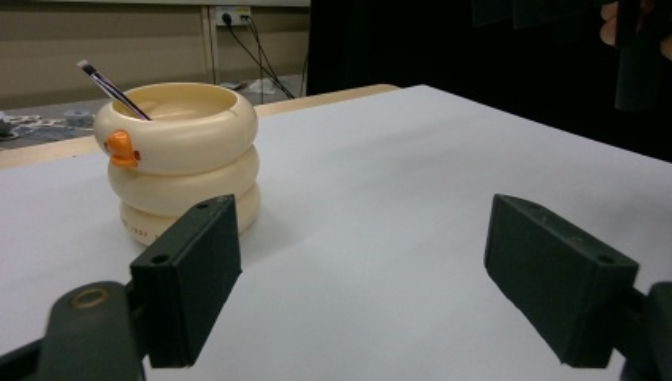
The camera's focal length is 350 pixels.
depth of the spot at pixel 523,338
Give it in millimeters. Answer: Approximately 221 mm
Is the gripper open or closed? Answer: Open
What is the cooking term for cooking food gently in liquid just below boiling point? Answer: Simmering
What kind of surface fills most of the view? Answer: A plain white tabletop
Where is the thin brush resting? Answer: In the cream ringed container
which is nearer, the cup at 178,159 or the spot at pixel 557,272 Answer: The spot at pixel 557,272
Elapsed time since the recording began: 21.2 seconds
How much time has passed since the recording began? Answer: 21.2 seconds
